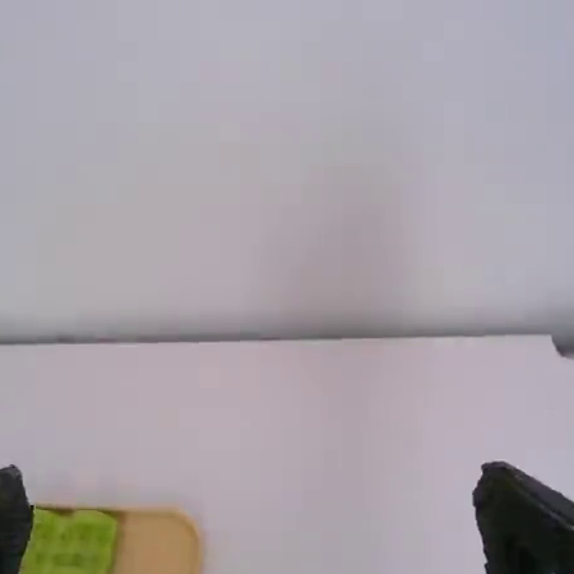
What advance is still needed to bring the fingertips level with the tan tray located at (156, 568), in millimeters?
194 millimeters.
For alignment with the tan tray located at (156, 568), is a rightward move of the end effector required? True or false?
False.
